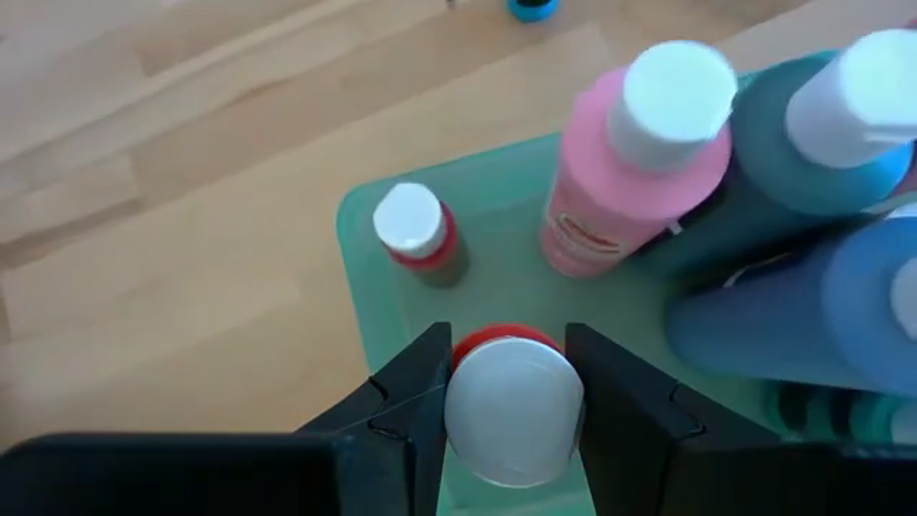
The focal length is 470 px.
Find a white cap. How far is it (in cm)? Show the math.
Position in the image: (851, 108)
Edges: (851, 46), (851, 166)
Size in pixels = 166 - 46 = 120 px
Actual size ~ 2.9 cm
Depth = focal length * actual size / size in pixels = 470 * 2.9 / 120 = 11.4 cm
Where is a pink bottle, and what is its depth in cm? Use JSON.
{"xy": [645, 141], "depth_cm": 11.6}
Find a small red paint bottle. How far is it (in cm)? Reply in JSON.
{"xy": [416, 227], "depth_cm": 17.9}
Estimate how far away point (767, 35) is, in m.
0.29
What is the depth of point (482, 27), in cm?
30.4
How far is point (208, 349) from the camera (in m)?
0.28
